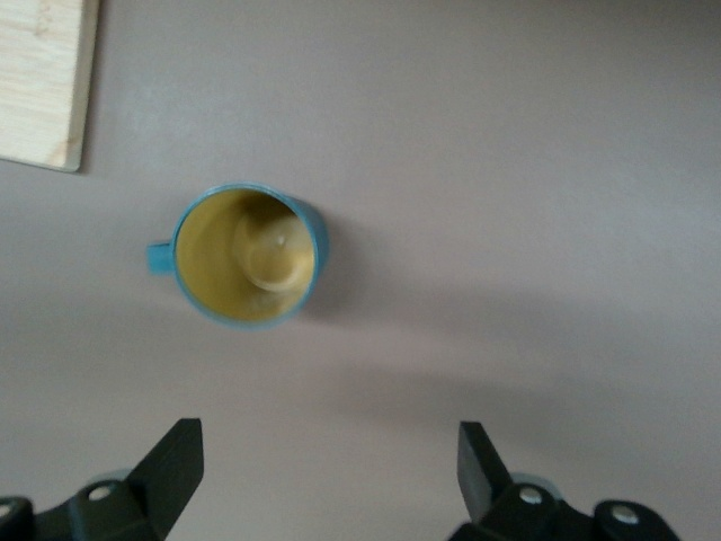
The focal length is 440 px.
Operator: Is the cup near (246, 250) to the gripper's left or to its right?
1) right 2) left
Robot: 2) left
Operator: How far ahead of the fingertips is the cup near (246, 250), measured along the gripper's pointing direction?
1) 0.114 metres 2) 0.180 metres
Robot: 2) 0.180 metres
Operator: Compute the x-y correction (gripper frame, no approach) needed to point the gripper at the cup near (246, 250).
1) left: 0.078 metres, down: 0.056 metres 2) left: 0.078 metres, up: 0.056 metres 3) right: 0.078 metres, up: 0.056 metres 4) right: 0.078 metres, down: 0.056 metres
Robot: 2) left: 0.078 metres, up: 0.056 metres
